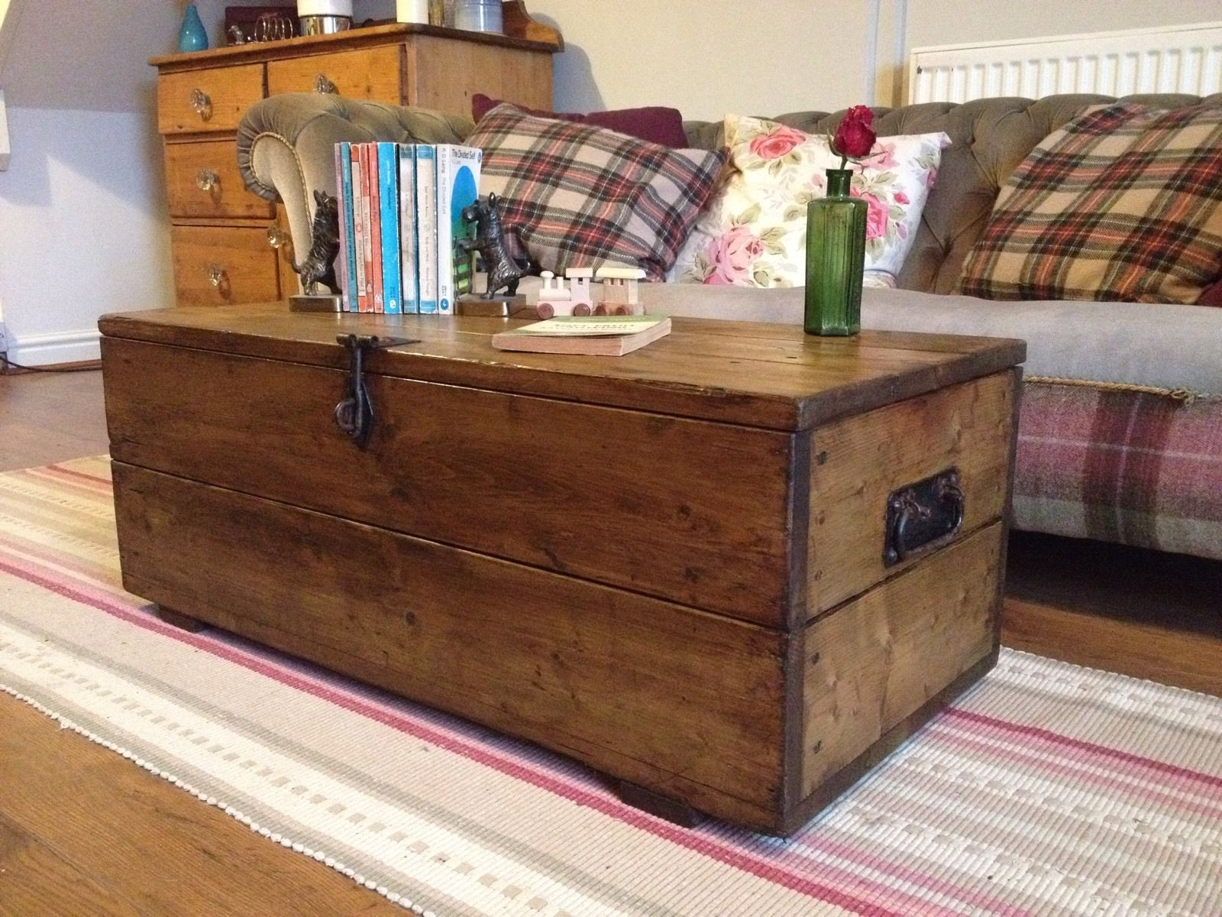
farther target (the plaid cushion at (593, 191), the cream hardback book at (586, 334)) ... plaid cushion
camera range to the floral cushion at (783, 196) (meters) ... 2.80
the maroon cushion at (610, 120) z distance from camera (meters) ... 3.08
